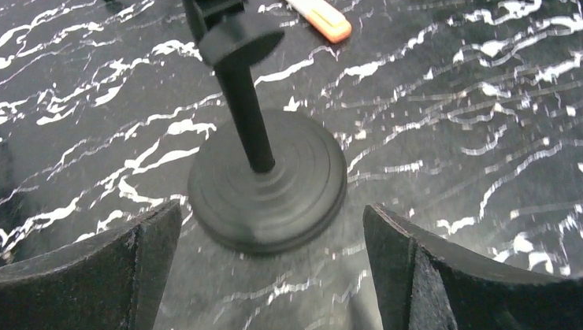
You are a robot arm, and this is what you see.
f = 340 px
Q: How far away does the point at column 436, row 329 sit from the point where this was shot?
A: 7.8 centimeters
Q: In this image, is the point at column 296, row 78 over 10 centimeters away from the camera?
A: Yes
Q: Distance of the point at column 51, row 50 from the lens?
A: 35.7 centimeters
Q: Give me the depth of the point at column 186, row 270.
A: 21.9 centimeters
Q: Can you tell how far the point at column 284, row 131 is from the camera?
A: 25.2 centimeters
